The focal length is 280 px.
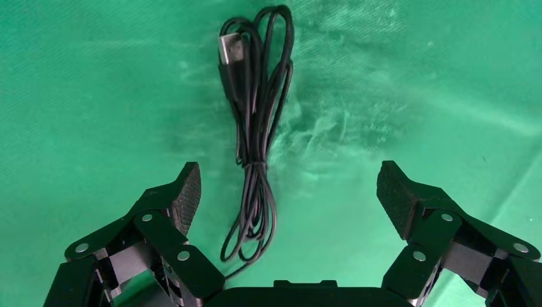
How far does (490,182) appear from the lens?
7.82 inches

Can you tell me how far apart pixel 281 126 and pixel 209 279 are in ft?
0.335

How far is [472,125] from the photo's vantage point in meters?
0.179

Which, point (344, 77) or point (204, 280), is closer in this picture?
point (204, 280)

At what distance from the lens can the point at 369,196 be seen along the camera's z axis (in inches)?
7.41

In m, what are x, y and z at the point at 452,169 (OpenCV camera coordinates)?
(0.123, 0.009, 0.189)

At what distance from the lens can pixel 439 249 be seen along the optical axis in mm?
83

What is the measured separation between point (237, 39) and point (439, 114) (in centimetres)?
13.0

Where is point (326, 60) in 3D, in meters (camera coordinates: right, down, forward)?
(0.029, -0.052, 0.150)

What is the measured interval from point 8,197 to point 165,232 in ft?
0.422

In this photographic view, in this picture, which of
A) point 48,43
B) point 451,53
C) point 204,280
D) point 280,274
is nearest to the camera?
point 204,280

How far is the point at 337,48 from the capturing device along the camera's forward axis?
149 mm

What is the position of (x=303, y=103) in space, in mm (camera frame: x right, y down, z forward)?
(17, -30, 157)

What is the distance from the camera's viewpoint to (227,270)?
19.6cm

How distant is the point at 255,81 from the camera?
0.145 metres

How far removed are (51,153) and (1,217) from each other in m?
0.052

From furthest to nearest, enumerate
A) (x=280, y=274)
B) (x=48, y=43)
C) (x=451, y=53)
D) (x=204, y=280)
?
1. (x=280, y=274)
2. (x=451, y=53)
3. (x=48, y=43)
4. (x=204, y=280)

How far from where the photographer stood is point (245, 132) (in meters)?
0.154

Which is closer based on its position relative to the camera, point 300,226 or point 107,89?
point 107,89

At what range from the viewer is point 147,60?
0.453 ft

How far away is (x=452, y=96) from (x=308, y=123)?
91 millimetres

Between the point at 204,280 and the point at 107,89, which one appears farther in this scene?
the point at 107,89

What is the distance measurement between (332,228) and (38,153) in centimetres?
18.1
